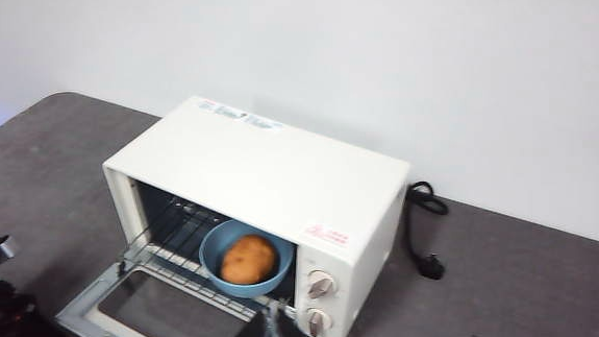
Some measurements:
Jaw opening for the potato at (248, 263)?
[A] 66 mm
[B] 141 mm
[A]
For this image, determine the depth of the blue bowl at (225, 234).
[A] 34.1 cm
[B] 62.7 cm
[B]
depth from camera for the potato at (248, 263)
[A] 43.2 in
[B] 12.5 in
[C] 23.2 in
[C]
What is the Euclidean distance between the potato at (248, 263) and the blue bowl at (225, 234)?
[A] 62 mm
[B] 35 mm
[A]
